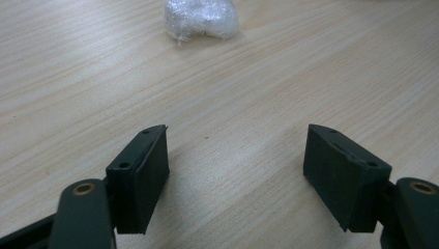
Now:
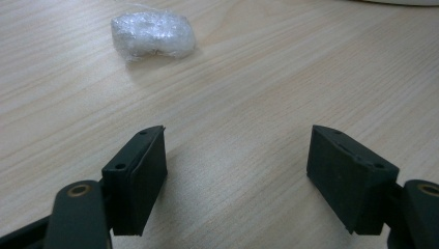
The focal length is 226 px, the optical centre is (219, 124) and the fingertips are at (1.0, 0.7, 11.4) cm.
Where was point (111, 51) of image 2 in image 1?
[161, 32]
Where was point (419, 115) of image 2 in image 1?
out of view
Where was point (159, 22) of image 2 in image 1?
[210, 4]
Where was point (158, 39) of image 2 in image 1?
[208, 21]
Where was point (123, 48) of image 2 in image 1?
[176, 27]
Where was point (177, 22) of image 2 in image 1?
[226, 4]
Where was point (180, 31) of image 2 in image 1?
[228, 14]
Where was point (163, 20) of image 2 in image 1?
[212, 2]
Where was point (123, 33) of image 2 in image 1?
[177, 14]
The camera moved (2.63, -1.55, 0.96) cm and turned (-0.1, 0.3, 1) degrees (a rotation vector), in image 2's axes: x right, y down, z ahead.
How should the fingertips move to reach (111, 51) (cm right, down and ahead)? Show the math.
Match in image 1: (161, 32)
Lens distortion: small
Without the rotation = (161, 32) rotated by (0.1, -0.3, -1) degrees = (158, 32)
Disparity in x = 158 - 111 = 47 px
Pixels from centre = 158 - 219 = -61 px
Depth = (focal length * move right - pixels from centre * move ahead) / disparity = (226 * 2.63 - (-61) * 0.96) / 47 = (594.38 - (-58.56)) / 47 = 652.94 / 47 = 13.9 cm
Right of the camera = (x - centre x) * depth / focal length = (111 - 219) * 13.9 / 226 = -6.6 cm
Down from the camera = (y - centre y) * depth / focal length = (51 - 124) * 13.9 / 226 = -4.5 cm
From the fingertips = (right, down, depth) - fingertips = (-6.6, -4.5, 13.9) - (1.0, 0.7, 11.4) = (-7.6, -5.2, 2.5) cm
Between the fingers? no
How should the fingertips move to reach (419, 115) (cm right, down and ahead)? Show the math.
Match in image 1: out of view, so can't triangulate
Depth by eye ~ 12.3 cm
Right of the camera = (x - centre x) * depth / focal length = (419 - 219) * 12.3 / 226 = 10.9 cm
Down from the camera = (y - centre y) * depth / focal length = (115 - 124) * 12.3 / 226 = -0.5 cm
From the fingertips = (right, down, depth) - fingertips = (10.9, -0.5, 12.3) - (1.0, 0.7, 11.4) = (9.9, -1.2, 0.9) cm
Between the fingers? no
